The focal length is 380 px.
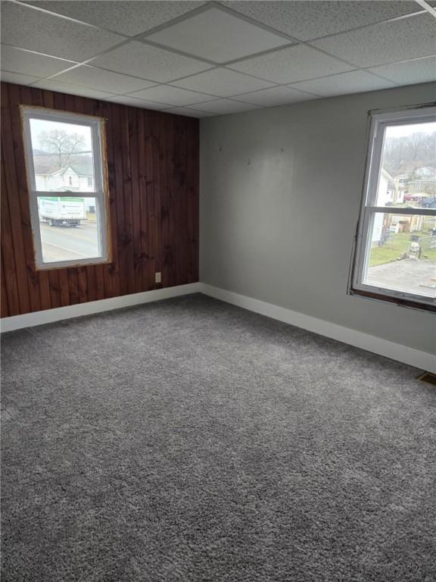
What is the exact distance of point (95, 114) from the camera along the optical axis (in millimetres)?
3994

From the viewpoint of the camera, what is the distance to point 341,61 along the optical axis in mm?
2424

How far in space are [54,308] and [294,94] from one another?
316cm

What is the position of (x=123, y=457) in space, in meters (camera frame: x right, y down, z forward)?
(-0.52, 0.91, 2.11)

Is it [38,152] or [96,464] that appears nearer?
[96,464]

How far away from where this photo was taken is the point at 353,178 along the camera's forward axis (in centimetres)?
345

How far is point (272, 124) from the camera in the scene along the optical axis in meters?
4.05

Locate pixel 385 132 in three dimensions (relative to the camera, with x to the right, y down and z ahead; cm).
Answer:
(141, -132, 323)

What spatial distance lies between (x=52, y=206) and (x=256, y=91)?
89.5 inches

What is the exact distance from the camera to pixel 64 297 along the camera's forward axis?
13.6 ft

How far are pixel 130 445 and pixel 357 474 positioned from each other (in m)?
1.25

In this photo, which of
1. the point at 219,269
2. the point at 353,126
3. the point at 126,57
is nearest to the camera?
the point at 126,57

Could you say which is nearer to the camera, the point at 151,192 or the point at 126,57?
the point at 126,57

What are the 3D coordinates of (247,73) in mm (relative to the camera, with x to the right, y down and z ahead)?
(209, -1556, 2760)

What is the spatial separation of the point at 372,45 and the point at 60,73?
2.25m

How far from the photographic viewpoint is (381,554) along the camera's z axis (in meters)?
1.57

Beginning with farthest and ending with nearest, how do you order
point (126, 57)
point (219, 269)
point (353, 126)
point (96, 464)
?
point (219, 269)
point (353, 126)
point (126, 57)
point (96, 464)

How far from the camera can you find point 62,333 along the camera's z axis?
3785 millimetres

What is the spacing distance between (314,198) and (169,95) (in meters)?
1.68

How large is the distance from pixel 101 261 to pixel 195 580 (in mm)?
3469

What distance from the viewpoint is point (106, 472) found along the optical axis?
6.55 feet

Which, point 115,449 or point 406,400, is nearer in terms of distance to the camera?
point 115,449

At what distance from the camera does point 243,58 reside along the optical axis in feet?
7.95
